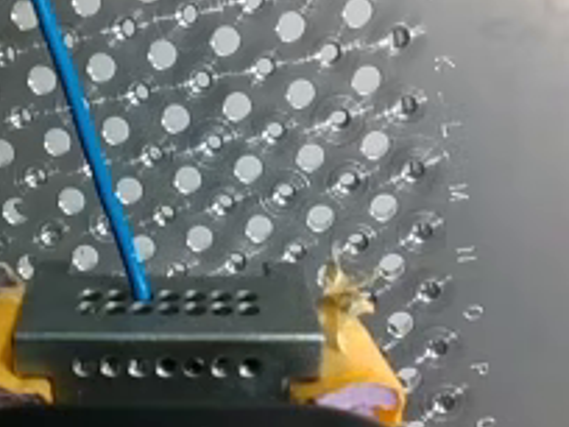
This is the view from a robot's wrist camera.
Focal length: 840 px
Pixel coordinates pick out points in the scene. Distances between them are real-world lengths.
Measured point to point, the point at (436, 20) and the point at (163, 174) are 0.097 m apart.
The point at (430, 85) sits 0.277 m from the camera.
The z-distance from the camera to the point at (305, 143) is 0.279 m.
